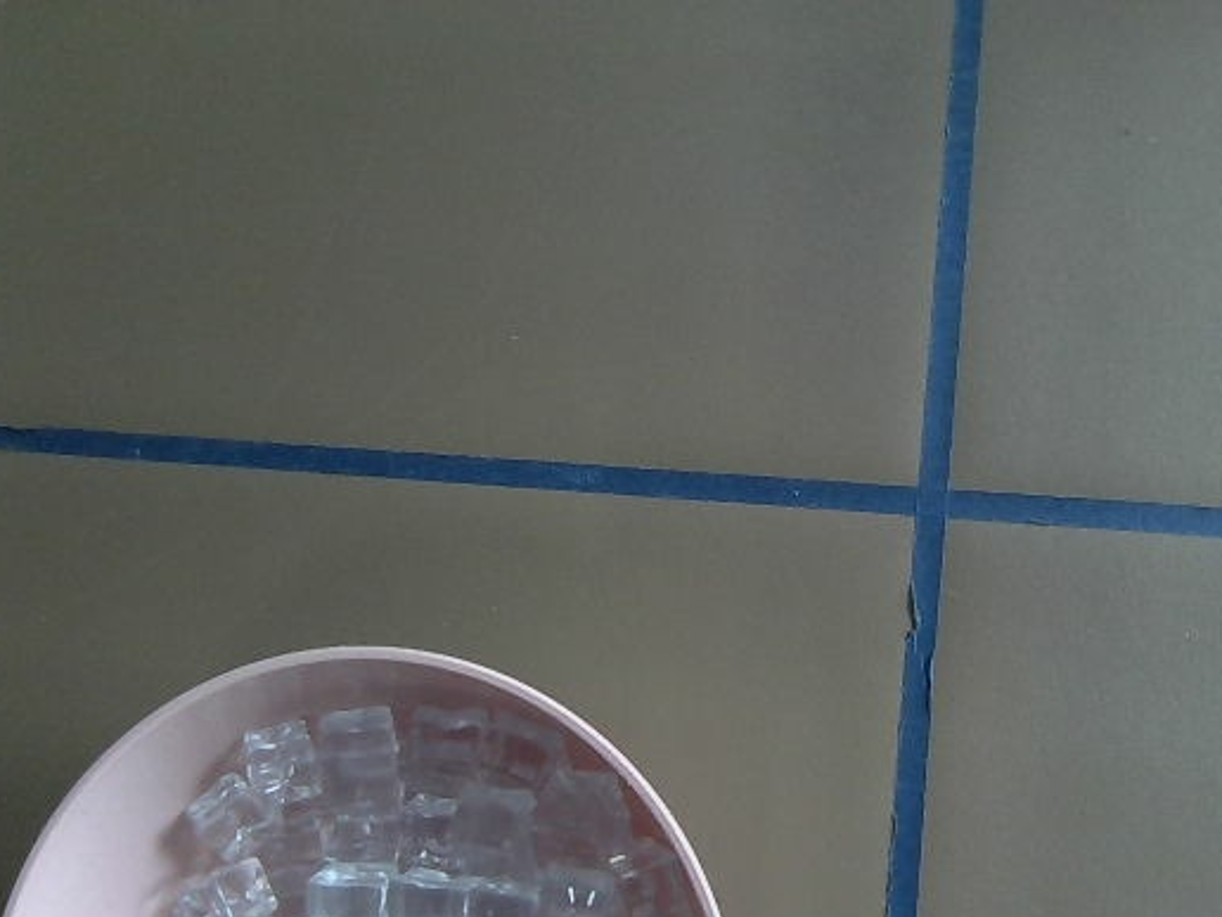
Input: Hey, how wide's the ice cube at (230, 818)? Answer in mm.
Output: About 22 millimetres, judging by the image.
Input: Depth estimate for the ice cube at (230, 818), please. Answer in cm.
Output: That's 33.6 centimetres.
